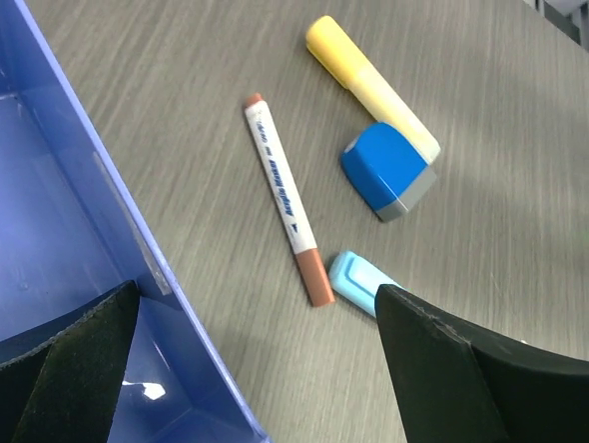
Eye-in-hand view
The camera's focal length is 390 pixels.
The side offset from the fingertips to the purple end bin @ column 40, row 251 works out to 90 mm left.
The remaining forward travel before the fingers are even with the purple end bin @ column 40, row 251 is 17 mm.
